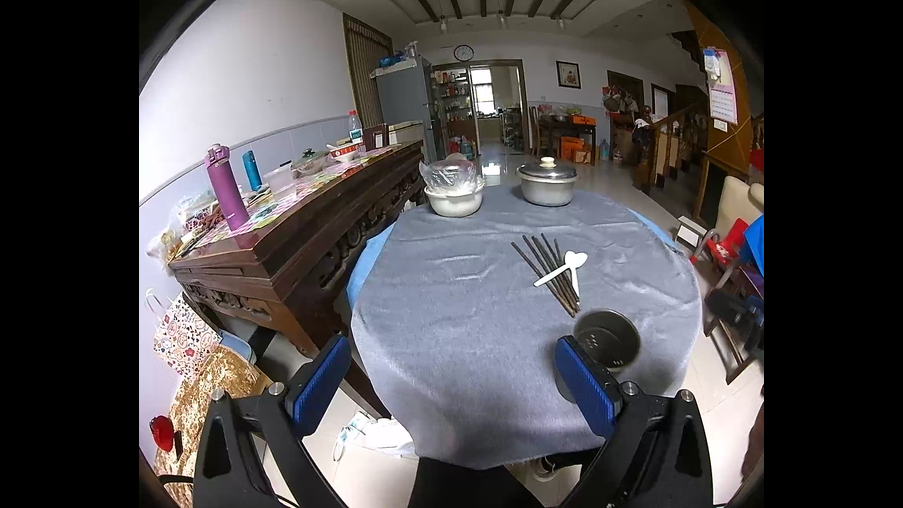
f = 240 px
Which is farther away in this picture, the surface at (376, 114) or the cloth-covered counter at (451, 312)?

The surface at (376, 114) is further.

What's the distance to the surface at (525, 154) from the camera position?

I'd say 4240 mm.

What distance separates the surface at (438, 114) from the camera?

Somewhere near 3127 mm.

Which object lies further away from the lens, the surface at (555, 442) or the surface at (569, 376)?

The surface at (555, 442) is the more distant one.

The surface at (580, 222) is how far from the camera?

It's about 593 mm away.

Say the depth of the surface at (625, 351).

Looks like 202 mm.

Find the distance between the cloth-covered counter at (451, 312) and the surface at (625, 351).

Around 278 mm, point to point.

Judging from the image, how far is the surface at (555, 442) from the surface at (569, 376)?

That's roughly 219 mm.

